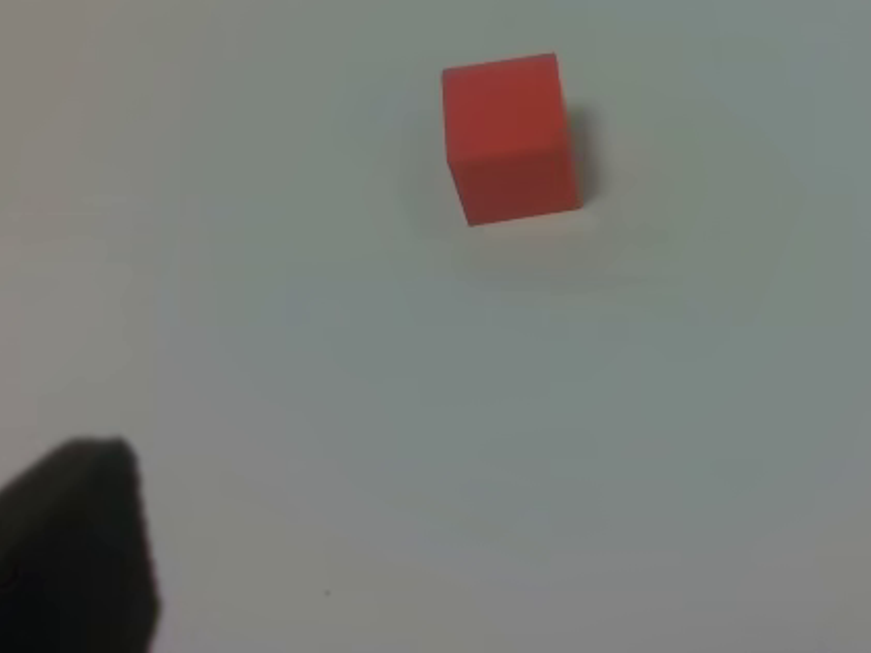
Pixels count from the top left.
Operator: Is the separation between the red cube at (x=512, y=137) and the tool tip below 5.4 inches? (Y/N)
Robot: N
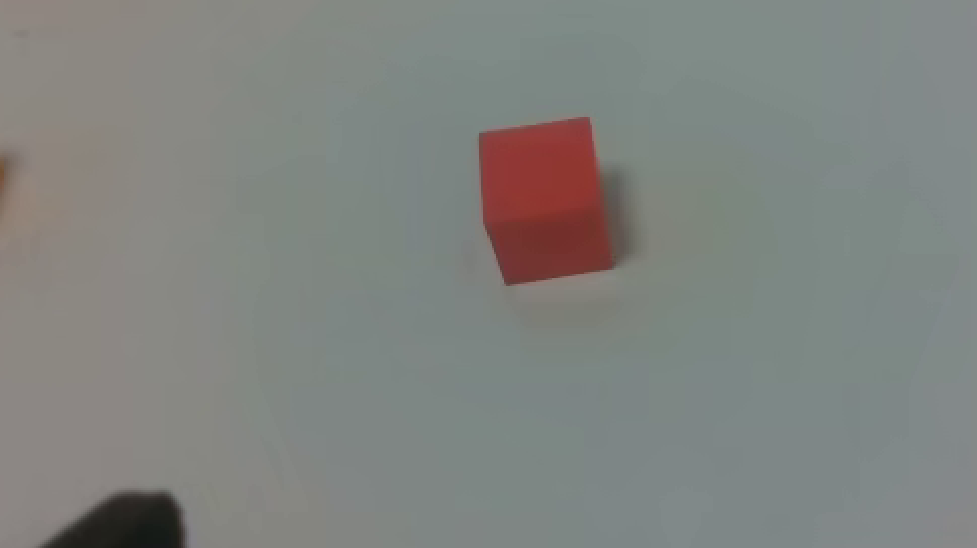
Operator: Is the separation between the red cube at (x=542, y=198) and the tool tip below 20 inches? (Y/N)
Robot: Y
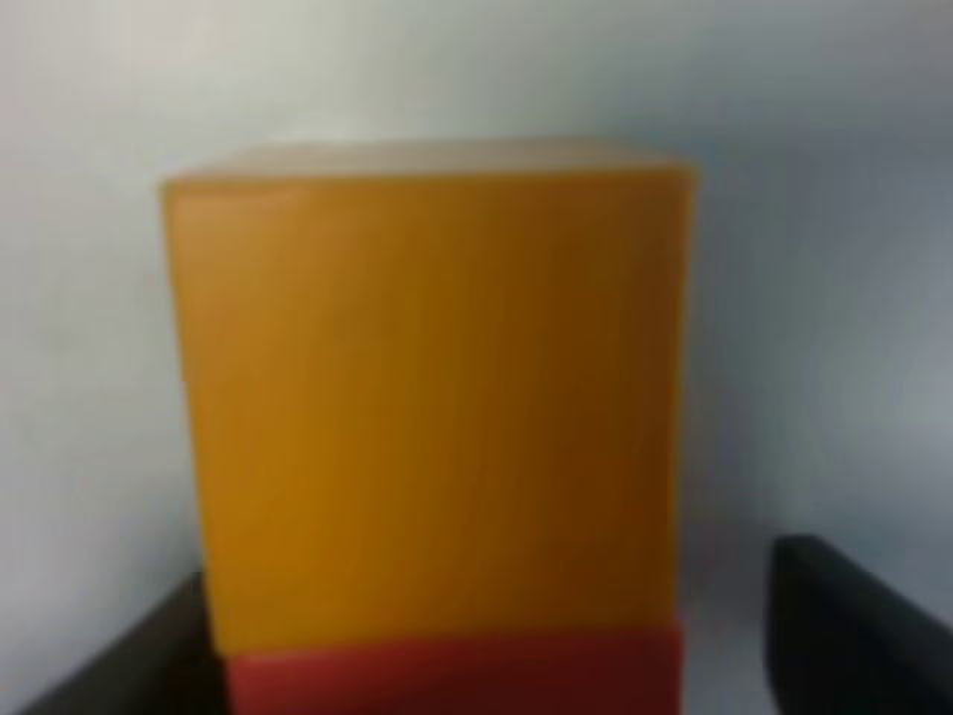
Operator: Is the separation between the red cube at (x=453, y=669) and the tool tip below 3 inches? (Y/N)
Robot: Y
